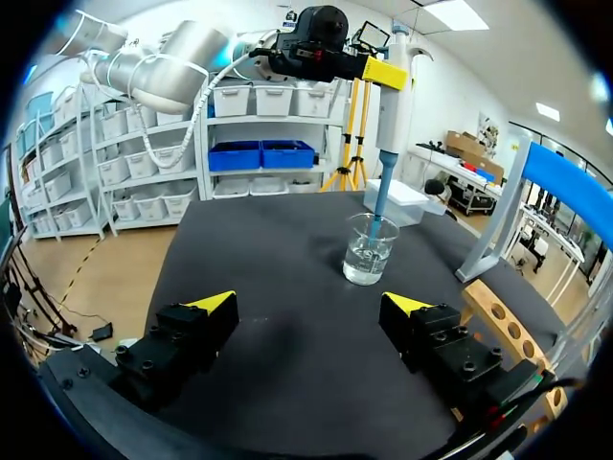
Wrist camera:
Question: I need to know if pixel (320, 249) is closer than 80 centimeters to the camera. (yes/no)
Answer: Yes

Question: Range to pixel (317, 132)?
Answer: 204.6 centimeters

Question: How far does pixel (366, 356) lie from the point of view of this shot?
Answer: 17.3 centimeters

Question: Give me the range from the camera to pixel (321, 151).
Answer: 215.1 centimeters

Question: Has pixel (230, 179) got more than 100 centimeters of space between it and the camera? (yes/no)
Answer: Yes

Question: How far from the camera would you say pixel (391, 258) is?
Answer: 32.2 centimeters

